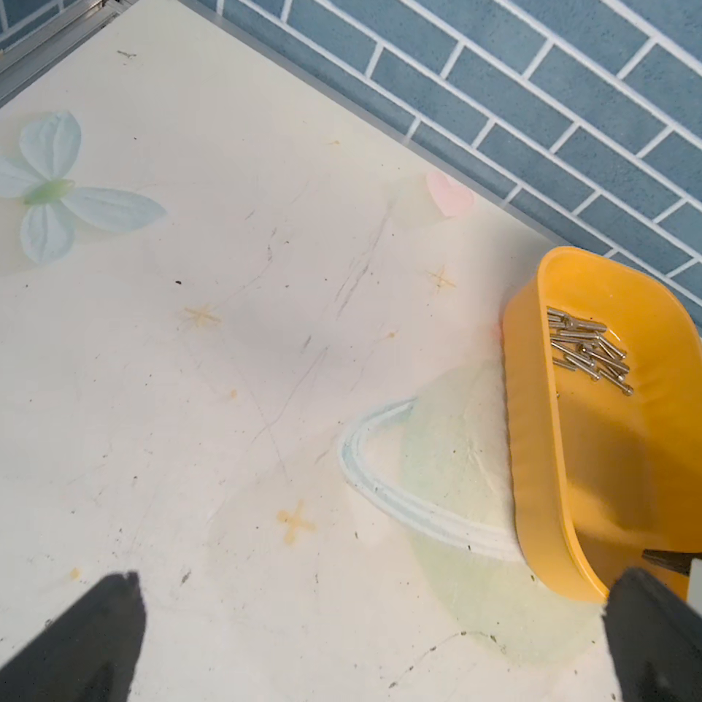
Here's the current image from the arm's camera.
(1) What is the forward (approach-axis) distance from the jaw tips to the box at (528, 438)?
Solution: 20.2 centimetres
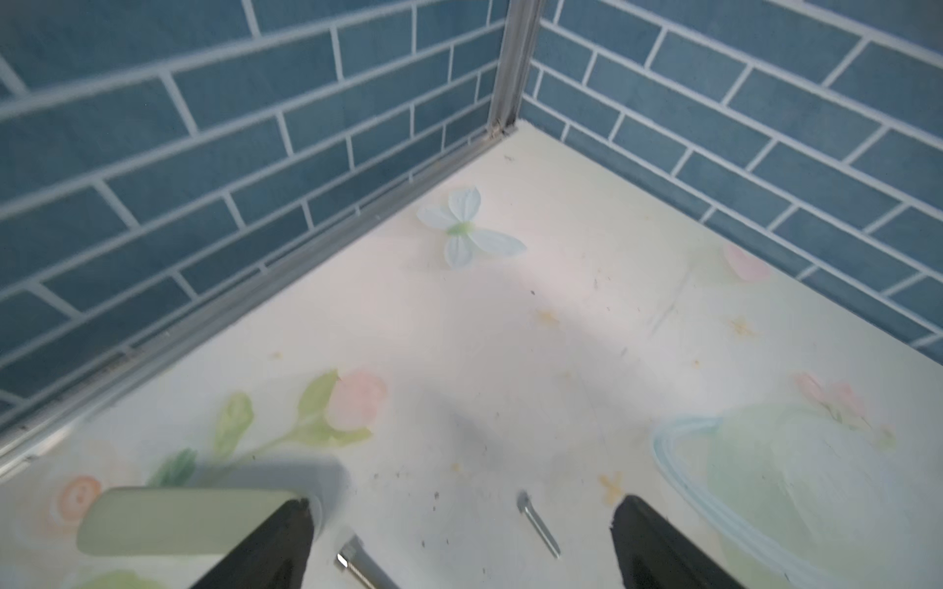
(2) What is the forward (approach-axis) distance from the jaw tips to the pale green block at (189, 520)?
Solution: 5.3 centimetres
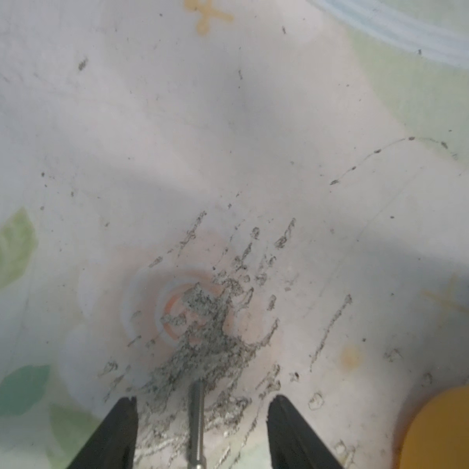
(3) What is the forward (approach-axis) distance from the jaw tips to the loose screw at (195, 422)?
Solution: 1.0 centimetres
